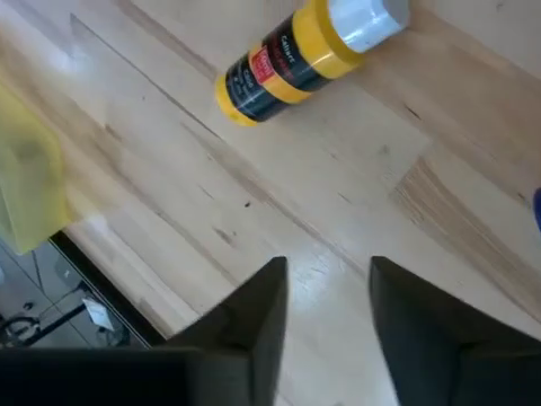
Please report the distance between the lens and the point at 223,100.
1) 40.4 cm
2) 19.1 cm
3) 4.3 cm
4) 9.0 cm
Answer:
2)
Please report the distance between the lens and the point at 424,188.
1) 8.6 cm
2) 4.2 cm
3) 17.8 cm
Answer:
3)
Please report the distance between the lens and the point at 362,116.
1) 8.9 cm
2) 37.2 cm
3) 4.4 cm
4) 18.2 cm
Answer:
4)
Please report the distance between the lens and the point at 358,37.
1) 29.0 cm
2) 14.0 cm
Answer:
2)
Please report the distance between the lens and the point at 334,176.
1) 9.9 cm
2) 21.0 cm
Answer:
2)
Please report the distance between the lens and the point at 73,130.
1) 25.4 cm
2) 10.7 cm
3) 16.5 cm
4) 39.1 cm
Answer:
4)
